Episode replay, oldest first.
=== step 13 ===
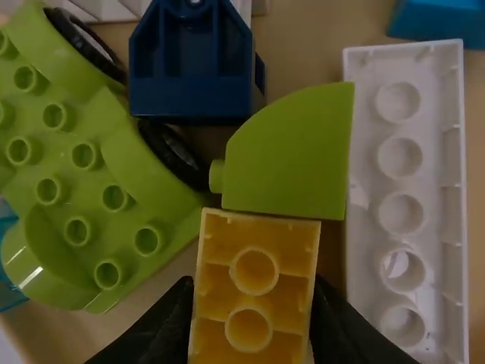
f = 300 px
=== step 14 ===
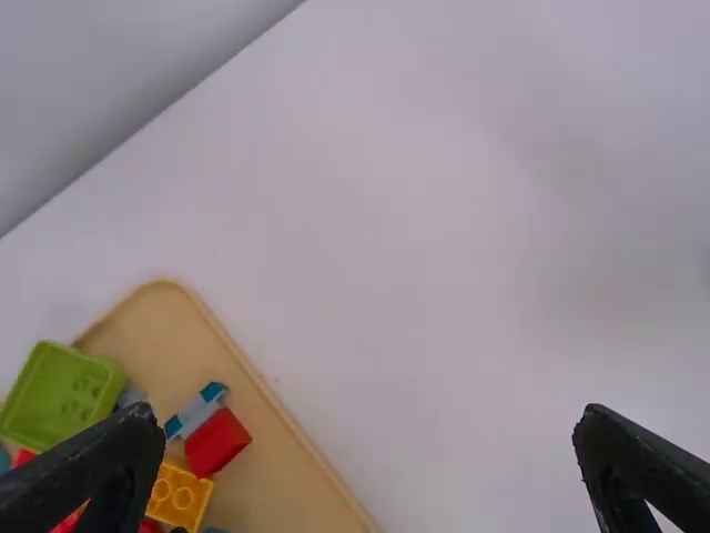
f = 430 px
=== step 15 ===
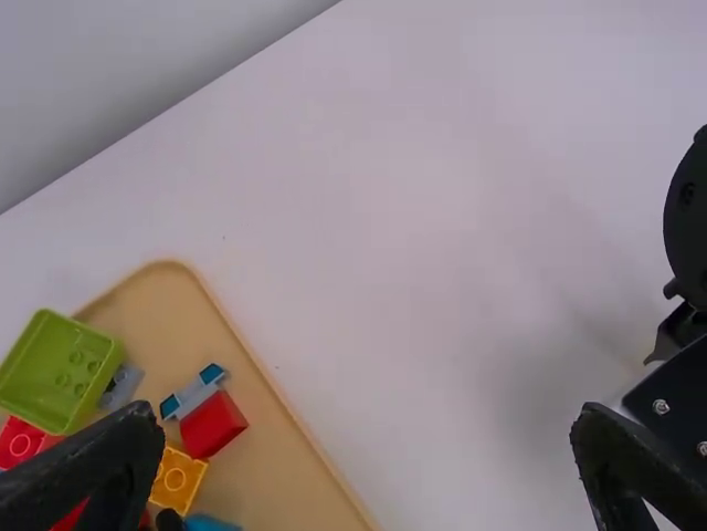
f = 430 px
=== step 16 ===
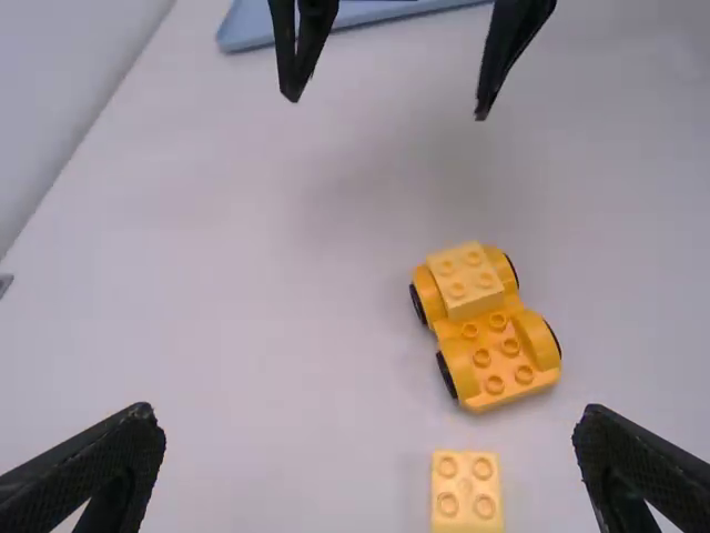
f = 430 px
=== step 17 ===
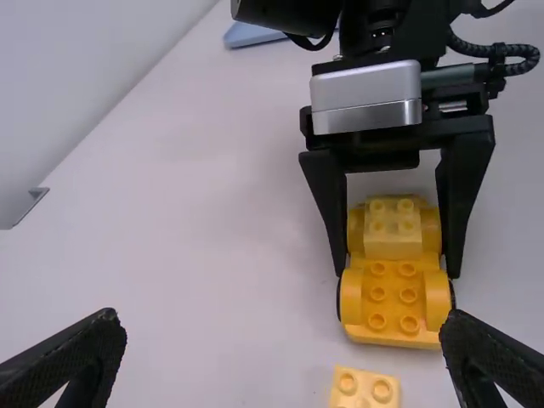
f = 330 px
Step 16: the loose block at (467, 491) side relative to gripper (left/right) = right
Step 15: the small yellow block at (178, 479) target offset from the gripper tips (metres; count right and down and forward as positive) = [-0.116, 0.163, 0.113]
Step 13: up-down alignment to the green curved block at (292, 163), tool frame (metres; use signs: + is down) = -0.046
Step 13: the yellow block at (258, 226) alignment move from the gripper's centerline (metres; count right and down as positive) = [0.002, -0.029]
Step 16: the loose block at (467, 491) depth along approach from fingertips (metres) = 0.062
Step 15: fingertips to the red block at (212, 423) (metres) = 0.217
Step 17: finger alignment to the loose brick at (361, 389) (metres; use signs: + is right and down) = [0.039, 0.076]
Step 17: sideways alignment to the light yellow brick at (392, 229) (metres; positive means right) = 0.065
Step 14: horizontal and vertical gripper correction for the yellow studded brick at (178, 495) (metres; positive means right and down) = [-0.121, 0.181]
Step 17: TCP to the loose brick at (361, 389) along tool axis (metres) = 0.034
